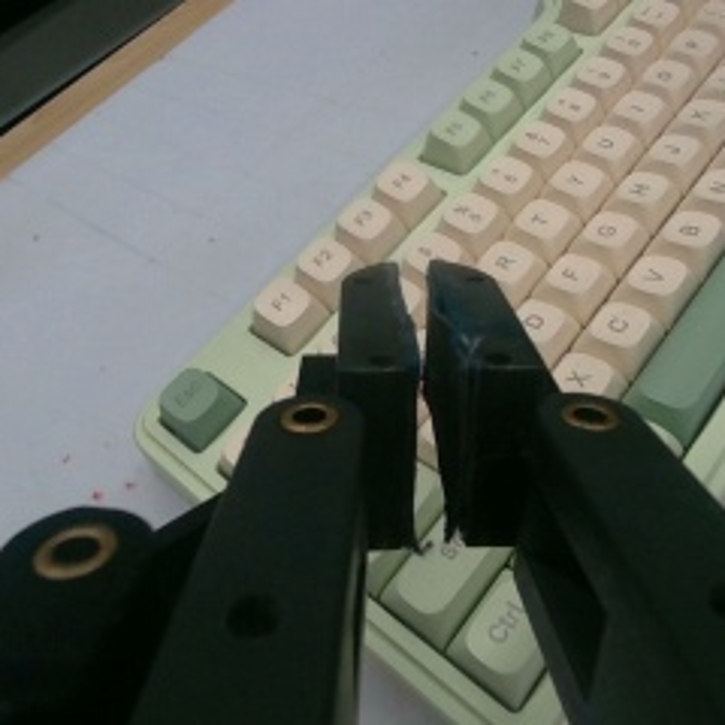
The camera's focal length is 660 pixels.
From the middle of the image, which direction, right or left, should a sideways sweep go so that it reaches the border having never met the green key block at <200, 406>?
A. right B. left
A.
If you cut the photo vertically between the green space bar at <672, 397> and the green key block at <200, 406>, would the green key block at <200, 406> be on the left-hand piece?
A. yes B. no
A.
